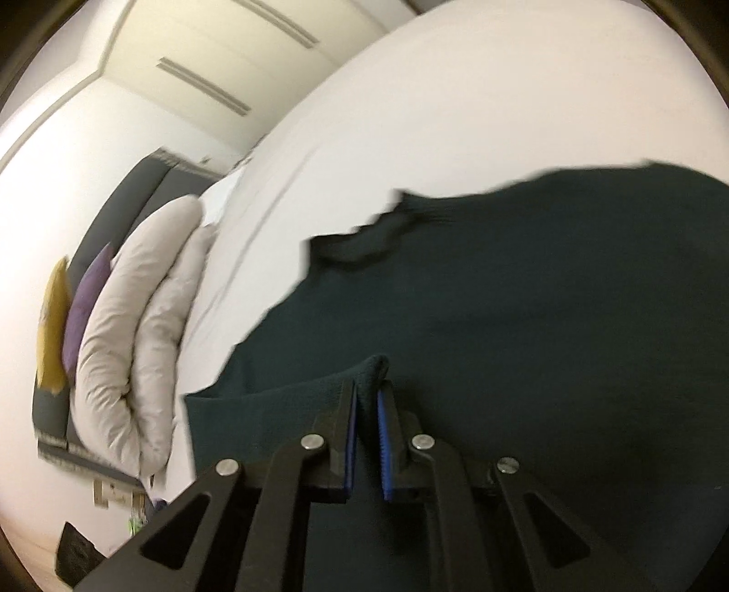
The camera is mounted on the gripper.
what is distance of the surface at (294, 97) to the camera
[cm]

161.1 cm

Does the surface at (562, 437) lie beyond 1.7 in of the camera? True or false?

True

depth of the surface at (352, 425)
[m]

0.084 m

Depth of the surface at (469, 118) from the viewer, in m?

0.159 m

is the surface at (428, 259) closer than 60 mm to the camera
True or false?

False

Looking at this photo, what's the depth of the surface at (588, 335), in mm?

78 mm

